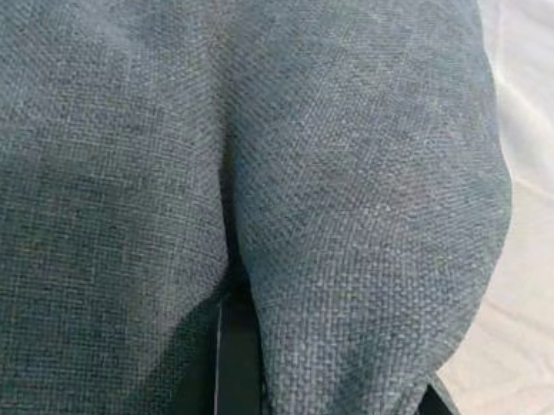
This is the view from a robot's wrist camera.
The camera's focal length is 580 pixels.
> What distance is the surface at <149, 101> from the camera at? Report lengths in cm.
10
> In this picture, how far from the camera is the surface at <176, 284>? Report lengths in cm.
10
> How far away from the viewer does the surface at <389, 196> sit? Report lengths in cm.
9
